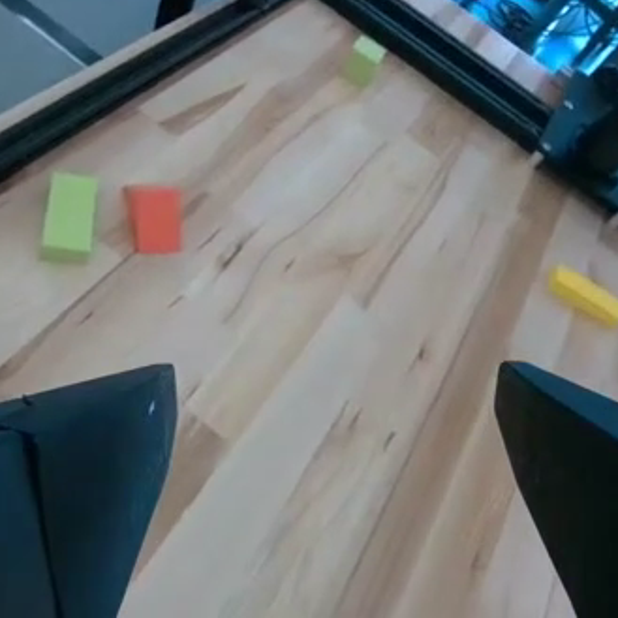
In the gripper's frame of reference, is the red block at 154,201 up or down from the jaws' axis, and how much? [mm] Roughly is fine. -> 33 mm down
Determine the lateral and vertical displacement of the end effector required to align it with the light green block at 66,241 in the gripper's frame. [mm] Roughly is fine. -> 148 mm to the left, then 48 mm down
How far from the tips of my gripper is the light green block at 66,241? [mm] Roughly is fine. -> 312 mm
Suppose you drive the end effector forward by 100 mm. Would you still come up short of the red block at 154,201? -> Yes
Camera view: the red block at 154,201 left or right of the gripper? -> Left
